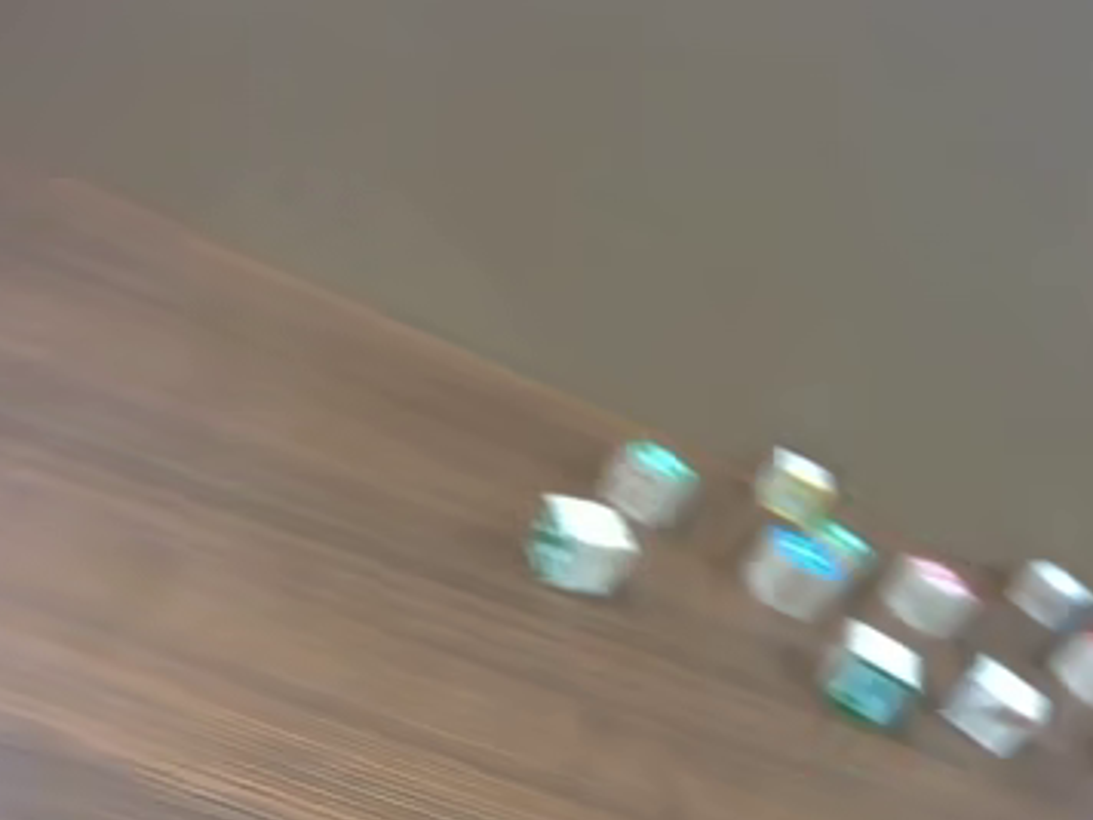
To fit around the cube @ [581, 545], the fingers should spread 5 centimetres.
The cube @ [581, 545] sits 42 centimetres from the camera.
